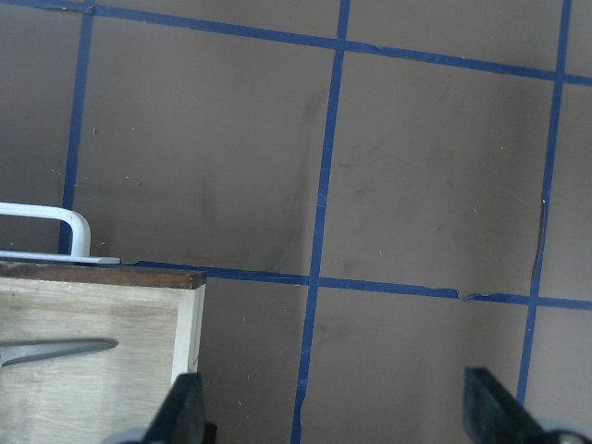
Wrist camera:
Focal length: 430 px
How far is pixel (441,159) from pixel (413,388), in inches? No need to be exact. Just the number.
9
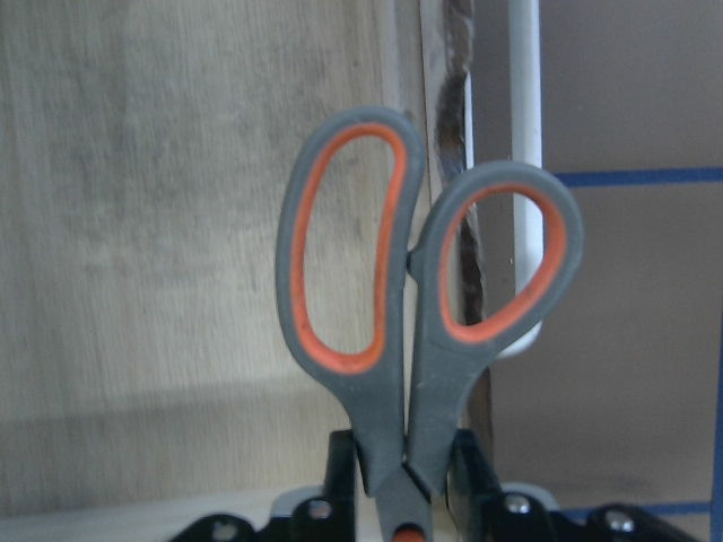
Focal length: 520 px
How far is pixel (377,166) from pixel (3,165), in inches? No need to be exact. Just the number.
6
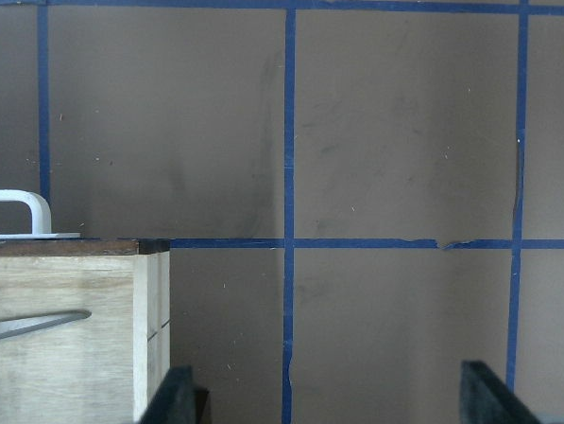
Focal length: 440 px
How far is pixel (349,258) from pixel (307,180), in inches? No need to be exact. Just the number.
4
